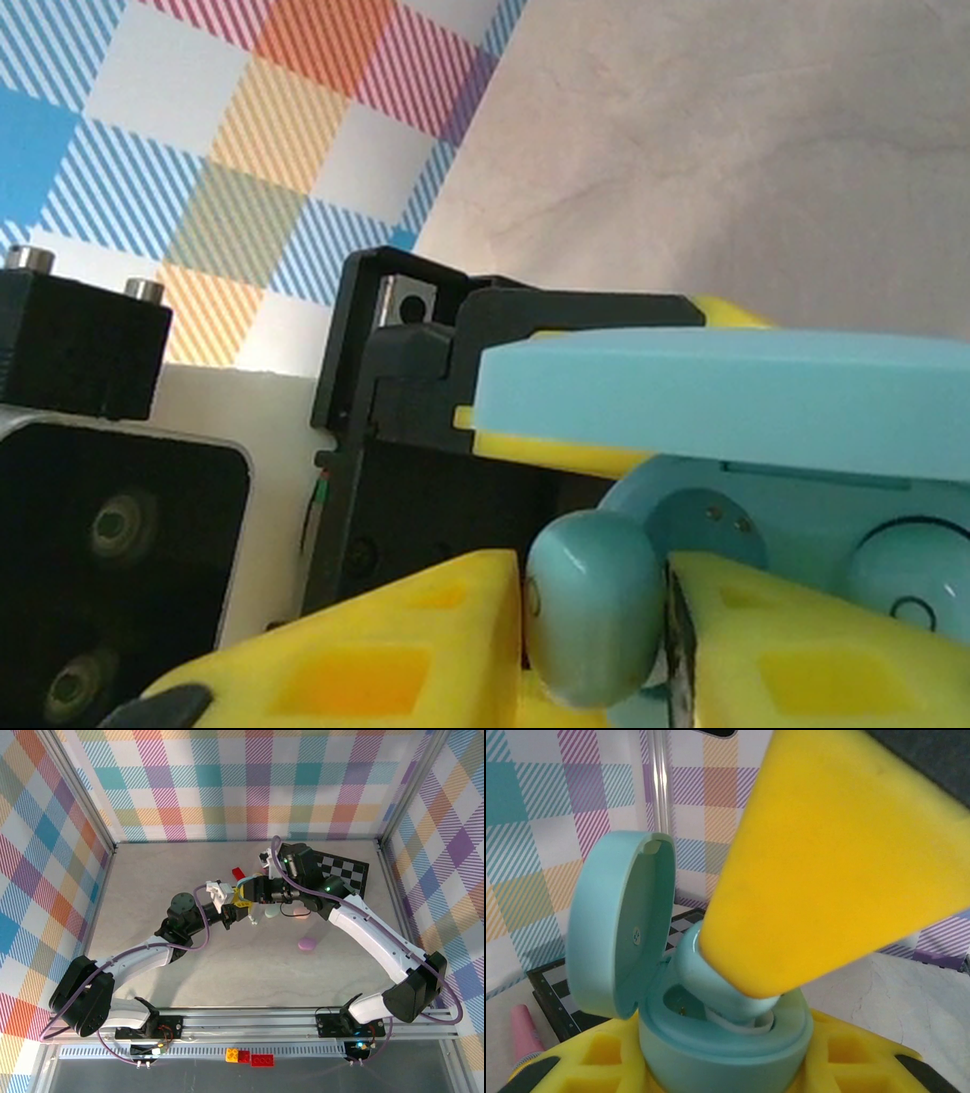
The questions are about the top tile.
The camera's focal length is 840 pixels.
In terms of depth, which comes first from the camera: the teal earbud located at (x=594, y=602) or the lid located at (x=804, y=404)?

The nearer one is the lid.

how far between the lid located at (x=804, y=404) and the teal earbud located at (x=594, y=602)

About 1.4 inches.

